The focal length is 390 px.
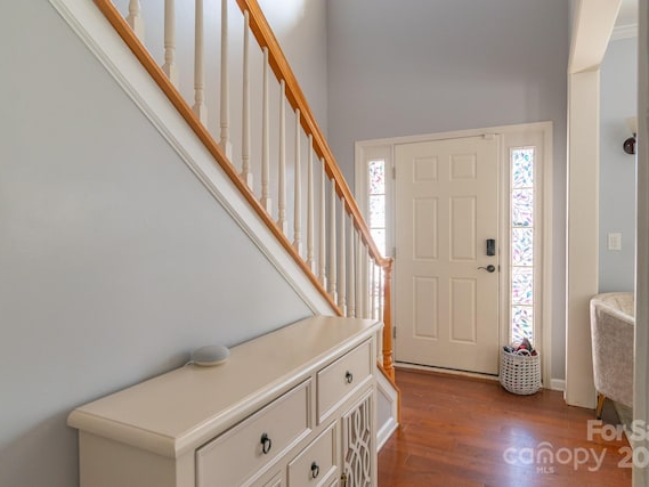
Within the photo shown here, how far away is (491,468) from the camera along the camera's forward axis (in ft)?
6.69

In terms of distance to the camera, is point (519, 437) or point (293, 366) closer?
point (293, 366)

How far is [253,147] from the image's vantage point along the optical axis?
282 cm

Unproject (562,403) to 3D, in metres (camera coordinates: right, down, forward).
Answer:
(1.74, 1.17, 2.79)

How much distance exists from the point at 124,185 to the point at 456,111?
298 cm

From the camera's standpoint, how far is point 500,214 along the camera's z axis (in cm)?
320

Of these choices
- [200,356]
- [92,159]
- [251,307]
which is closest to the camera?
[92,159]

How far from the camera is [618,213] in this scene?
9.31ft

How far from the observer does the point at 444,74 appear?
3340 millimetres

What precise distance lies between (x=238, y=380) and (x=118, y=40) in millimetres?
908

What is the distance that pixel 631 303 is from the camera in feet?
8.51

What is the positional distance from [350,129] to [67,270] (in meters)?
3.22

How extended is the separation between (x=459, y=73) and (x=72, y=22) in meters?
3.09

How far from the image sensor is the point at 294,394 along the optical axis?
1127mm

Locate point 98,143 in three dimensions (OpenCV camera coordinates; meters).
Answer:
(-0.54, -0.24, 0.95)

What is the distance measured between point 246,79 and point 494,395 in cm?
282

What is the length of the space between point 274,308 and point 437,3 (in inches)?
125

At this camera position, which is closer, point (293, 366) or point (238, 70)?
point (293, 366)

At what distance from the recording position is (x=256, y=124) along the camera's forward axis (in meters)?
2.90

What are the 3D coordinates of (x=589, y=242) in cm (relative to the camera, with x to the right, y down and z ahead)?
(183, -1, 263)

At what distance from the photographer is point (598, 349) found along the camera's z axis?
2.43m

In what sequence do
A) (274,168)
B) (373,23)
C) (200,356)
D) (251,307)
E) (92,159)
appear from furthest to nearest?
1. (373,23)
2. (274,168)
3. (251,307)
4. (200,356)
5. (92,159)

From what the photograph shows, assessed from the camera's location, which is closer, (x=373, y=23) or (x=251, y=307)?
(x=251, y=307)
